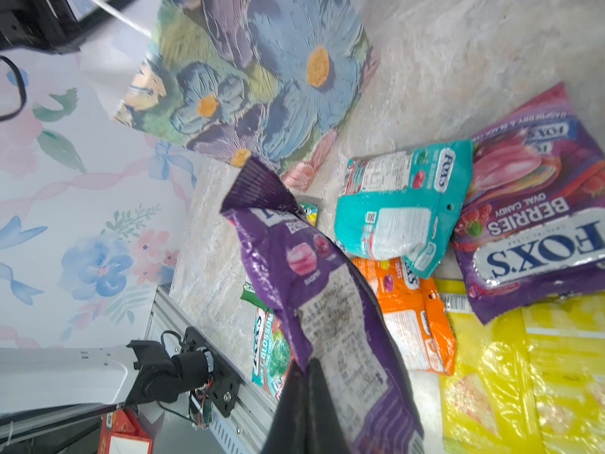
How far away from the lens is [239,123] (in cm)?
25.7

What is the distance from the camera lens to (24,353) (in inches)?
12.38

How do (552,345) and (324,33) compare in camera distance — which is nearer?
(552,345)

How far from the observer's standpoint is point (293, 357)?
81 millimetres

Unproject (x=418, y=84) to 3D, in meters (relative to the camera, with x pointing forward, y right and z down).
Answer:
(0.320, 0.147, -0.169)

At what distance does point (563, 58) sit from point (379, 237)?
0.748 ft

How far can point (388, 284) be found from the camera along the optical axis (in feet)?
0.91

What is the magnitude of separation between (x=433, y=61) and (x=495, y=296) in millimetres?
266

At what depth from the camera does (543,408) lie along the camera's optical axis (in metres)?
0.19

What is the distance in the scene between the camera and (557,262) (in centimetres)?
19.7

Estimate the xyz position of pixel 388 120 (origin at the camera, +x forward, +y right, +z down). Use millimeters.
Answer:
(340, 115, -134)

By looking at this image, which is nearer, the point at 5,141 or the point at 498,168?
the point at 498,168

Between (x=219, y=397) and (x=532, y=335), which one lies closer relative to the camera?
(x=532, y=335)

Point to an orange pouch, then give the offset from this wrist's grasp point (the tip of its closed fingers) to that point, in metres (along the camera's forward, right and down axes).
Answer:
(415, 314), offset (0.165, 0.116, 0.034)

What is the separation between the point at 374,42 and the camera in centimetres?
37.2

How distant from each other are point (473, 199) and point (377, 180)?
0.10 metres

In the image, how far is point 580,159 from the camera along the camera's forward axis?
0.20 meters

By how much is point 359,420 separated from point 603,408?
9.18 inches

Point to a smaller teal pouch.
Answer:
[399, 212]
